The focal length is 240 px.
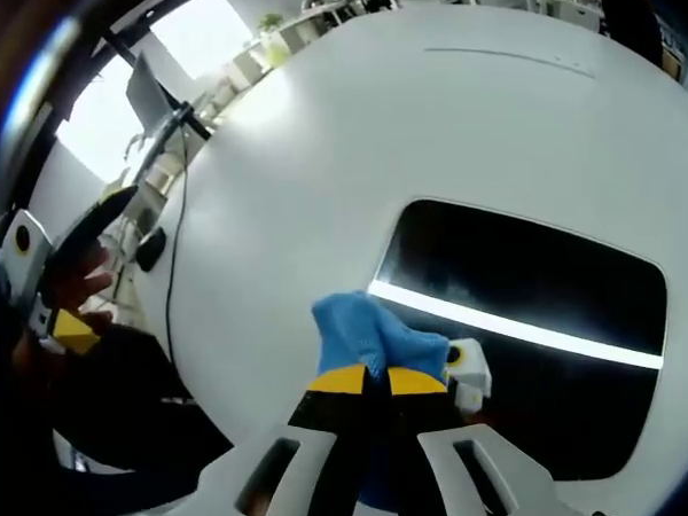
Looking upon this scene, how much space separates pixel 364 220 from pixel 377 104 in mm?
167

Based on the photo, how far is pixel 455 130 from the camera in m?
0.184

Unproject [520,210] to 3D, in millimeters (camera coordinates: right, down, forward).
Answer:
(122, -34, 135)

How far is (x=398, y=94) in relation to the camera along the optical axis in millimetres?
241

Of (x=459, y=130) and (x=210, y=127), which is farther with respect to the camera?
(x=210, y=127)

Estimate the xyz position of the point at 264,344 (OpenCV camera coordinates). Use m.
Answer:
(-0.065, 0.069, 0.180)

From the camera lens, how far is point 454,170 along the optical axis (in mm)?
169

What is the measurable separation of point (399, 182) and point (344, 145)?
8.8 cm

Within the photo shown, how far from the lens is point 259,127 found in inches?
13.96

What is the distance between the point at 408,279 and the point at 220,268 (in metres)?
0.199

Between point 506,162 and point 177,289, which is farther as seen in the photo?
point 177,289

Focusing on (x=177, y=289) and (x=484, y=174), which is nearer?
(x=484, y=174)

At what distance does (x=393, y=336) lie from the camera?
0.114m

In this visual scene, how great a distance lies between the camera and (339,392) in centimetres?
8.2

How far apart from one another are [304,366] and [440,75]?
359 millimetres

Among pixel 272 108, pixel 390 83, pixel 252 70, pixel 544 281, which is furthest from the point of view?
pixel 252 70

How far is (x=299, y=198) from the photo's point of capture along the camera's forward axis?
0.227m

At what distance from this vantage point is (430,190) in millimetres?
171

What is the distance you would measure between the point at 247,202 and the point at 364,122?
163 mm

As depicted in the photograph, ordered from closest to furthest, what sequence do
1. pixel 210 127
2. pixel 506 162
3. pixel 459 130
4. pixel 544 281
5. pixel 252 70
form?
pixel 544 281, pixel 506 162, pixel 459 130, pixel 210 127, pixel 252 70

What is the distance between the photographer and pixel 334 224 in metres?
0.196

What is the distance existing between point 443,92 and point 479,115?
64 mm

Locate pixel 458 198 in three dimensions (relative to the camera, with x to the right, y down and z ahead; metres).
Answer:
(0.082, -0.043, 0.159)
